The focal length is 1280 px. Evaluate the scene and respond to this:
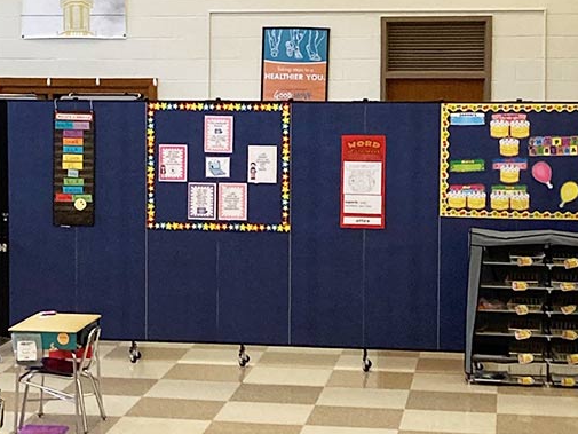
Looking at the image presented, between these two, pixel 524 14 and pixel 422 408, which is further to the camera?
pixel 524 14

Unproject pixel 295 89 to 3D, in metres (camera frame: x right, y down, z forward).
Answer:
(0.06, -1.20, 12.14)

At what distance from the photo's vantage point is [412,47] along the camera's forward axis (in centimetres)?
1213

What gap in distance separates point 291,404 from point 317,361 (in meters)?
1.47

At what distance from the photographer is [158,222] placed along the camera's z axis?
984 centimetres

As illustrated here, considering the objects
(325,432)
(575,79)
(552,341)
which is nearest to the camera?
(325,432)

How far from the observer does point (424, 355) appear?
10.3 meters

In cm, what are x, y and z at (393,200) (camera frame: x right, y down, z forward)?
(78, -12, 961)

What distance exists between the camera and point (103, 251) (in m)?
9.91

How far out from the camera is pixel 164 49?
12317 millimetres

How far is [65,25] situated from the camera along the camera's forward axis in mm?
12407

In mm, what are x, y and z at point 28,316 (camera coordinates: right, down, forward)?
(-2051, 783, 10016)

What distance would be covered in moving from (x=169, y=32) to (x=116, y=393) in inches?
179

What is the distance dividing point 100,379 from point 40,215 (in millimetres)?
1630

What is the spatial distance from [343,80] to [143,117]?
9.48 feet

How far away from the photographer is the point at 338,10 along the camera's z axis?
12095 millimetres

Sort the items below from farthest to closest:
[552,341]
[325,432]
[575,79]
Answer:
[575,79] > [552,341] > [325,432]

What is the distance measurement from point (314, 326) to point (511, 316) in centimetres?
148

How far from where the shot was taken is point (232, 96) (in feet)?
40.1

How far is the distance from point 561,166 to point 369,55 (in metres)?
3.18

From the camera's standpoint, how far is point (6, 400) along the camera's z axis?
8.63 meters

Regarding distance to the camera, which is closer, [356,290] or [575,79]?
[356,290]

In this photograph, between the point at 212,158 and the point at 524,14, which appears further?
the point at 524,14
